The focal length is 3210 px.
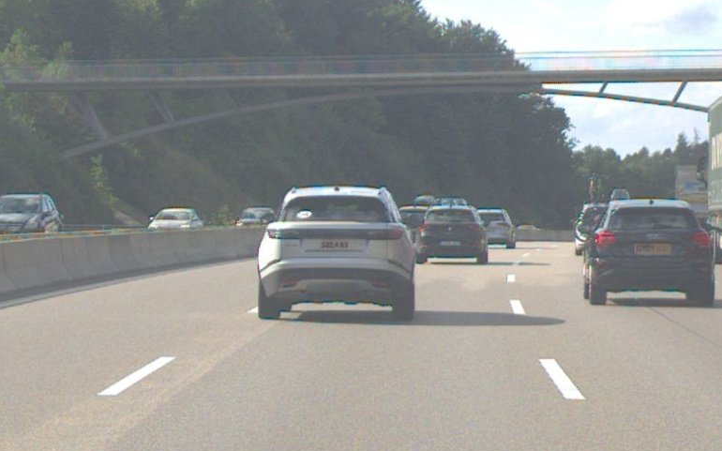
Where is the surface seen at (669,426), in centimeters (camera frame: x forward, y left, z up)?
(2123, -204, -132)

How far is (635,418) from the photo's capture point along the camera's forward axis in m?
21.9

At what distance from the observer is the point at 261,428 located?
20706 millimetres

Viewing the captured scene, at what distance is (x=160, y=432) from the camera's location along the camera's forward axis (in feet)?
66.9

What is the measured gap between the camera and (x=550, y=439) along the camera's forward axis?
19957mm

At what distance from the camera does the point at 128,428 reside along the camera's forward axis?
20.5m

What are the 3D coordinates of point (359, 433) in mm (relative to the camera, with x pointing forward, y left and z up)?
(20439, 9, -1314)

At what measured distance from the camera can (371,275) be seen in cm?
3760

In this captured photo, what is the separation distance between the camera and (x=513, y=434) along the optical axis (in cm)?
2029

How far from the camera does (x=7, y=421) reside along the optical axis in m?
21.3

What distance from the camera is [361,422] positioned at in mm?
21465
